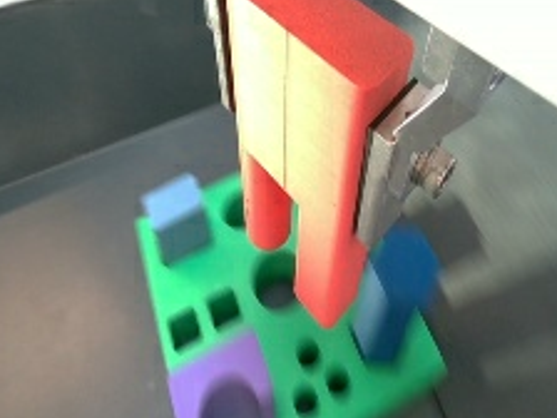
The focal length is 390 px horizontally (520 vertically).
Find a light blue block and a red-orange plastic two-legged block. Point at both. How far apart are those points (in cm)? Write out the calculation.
Light blue block: at (175, 212), depth ≈ 35.4 cm
Red-orange plastic two-legged block: at (314, 65), depth ≈ 10.5 cm
Offset across the image ≈ 11.2 cm
Depth offset = 35.4 - 10.5 = 24.9 cm
Distance = sqrt(offset across the image^2 + depth offset^2) = sqrt(11.2^2 + 24.9^2) = 27.3 cm
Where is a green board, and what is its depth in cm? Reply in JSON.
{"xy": [324, 394], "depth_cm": 33.5}
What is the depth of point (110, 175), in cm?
49.8
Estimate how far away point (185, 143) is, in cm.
52.0
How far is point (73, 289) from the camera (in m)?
0.431
